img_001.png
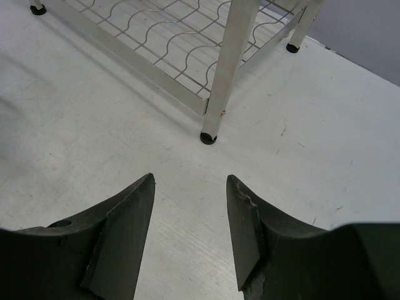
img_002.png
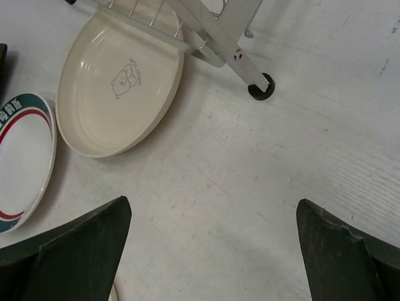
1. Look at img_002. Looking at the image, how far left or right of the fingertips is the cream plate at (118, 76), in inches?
4.9 inches left
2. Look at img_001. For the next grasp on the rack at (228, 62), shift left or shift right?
Right
